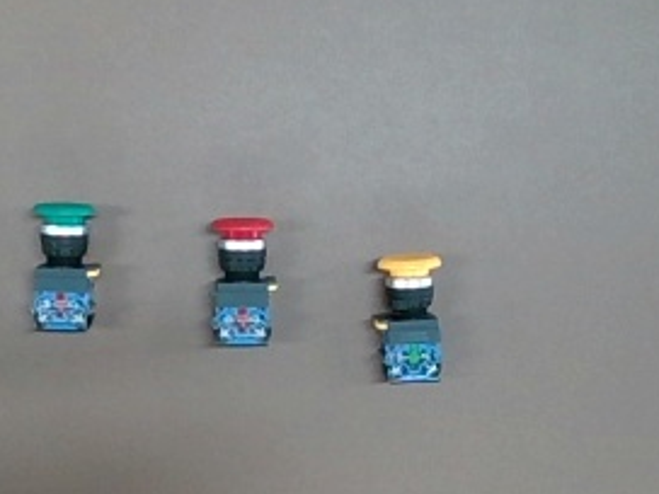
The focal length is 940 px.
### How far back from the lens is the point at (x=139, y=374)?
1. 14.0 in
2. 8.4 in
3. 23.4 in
3

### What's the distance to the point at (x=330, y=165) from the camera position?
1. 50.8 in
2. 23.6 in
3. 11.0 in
2

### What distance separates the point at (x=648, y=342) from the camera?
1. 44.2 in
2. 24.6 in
2

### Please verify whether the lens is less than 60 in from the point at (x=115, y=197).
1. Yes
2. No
1

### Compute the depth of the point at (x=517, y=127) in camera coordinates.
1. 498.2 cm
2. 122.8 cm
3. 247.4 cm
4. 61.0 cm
4

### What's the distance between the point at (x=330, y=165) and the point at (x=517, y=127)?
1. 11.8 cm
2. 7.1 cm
1

